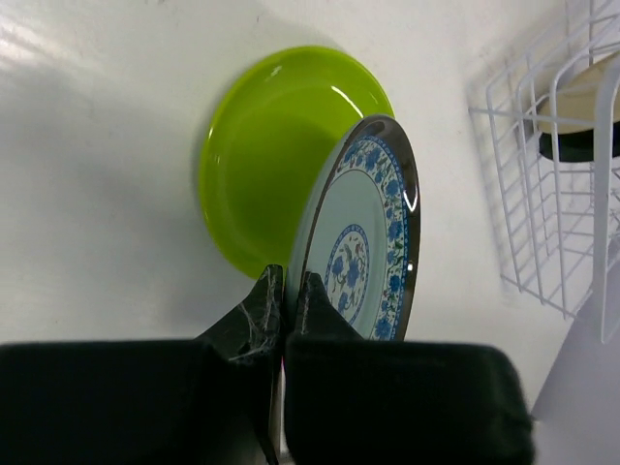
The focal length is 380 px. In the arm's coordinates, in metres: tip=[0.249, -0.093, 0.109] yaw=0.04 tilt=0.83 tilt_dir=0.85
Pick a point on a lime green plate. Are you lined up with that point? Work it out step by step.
Lime green plate: pixel (283, 116)
Spot straight below the gripper: (208, 227)
Gap right in the picture ~ 0.051 m
Gap up in the picture ~ 0.060 m
Picture right, in the arm's axes = (cos(yaw), sin(yaw)) = (cos(0.04), sin(0.04)) = (0.999, 0.040)
Picture up, in the arm's axes = (-sin(yaw), cos(yaw)) = (-0.040, 0.999)
Move = gap right * picture right + gap up * picture up = 0.051 * (0.999, 0.040) + 0.060 * (-0.040, 0.999) = (0.049, 0.062) m
Goal = tip + move = (0.249, -0.093) + (0.049, 0.062) = (0.298, -0.031) m
Length of the move = sqrt(0.049**2 + 0.062**2) = 0.079 m
Lined up (within 0.02 m)? 0.079 >= 0.02, so no
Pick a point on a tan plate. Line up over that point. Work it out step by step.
Tan plate: pixel (575, 104)
Spot straight below the gripper: (208, 227)
Gap right in the picture ~ 0.319 m
Gap up in the picture ~ 0.070 m
Picture right, in the arm's axes = (cos(yaw), sin(yaw)) = (cos(0.04), sin(0.04)) = (0.999, 0.040)
Picture up, in the arm's axes = (-sin(yaw), cos(yaw)) = (-0.040, 0.999)
Move = gap right * picture right + gap up * picture up = 0.319 * (0.999, 0.040) + 0.070 * (-0.040, 0.999) = (0.316, 0.083) m
Goal = tip + move = (0.249, -0.093) + (0.316, 0.083) = (0.565, -0.010) m
Length of the move = sqrt(0.316**2 + 0.083**2) = 0.327 m
Already lined up (within 0.02 m)? 0.327 >= 0.02, so no
